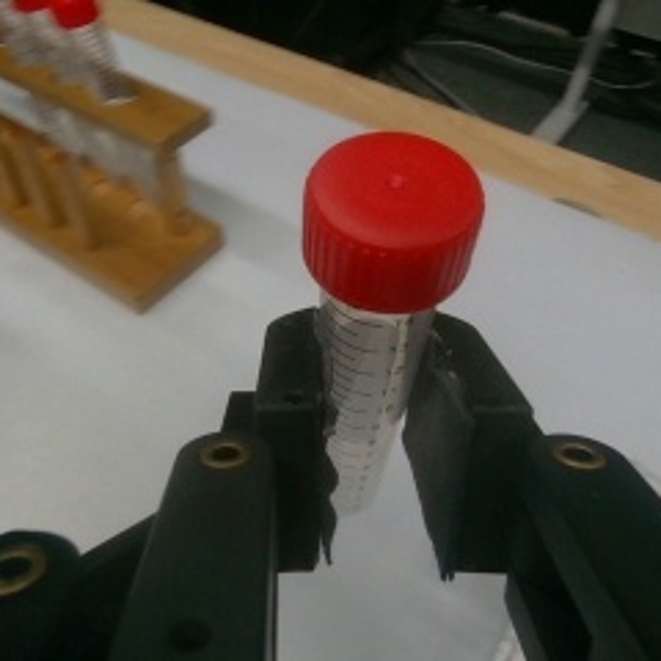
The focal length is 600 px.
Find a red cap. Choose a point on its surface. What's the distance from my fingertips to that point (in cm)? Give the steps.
Where the fingertips would meet: pixel (354, 364), depth ≈ 11.2 cm
Red cap: pixel (392, 188), depth ≈ 6.0 cm
Forward = object depth − fingertip depth = 6.0 − 11.2 = -5.2 cm
Right of the fingertips ≈ 0.0 cm
Down from the fingertips ≈ -2.1 cm
Distance = √(forward² + right² + down²) = √((-5.2)² + 0.0² + (-2.1)²) = 5.6 cm
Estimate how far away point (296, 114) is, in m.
0.437
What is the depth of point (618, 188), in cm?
42.9
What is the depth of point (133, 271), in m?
0.307
